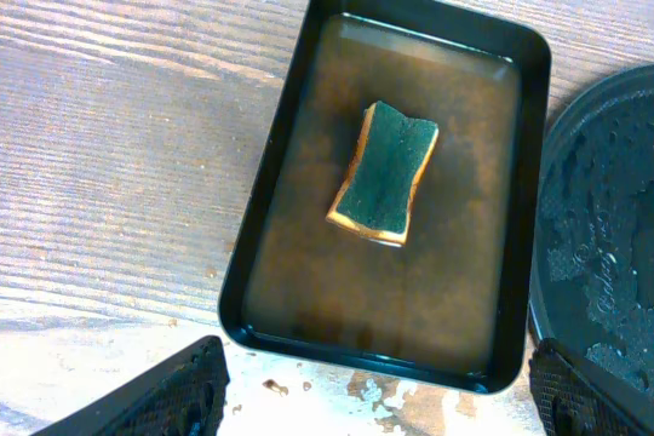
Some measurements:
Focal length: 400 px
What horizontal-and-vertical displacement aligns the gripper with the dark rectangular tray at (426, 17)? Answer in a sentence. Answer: Centering the claw on the dark rectangular tray means moving it 37 mm right and 79 mm up.
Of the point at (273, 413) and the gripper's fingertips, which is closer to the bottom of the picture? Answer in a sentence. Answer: The point at (273, 413) is nearer the bottom of the picture than the gripper's fingertips.
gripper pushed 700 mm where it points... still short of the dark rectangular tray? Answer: no
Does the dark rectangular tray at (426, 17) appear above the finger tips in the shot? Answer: Yes.
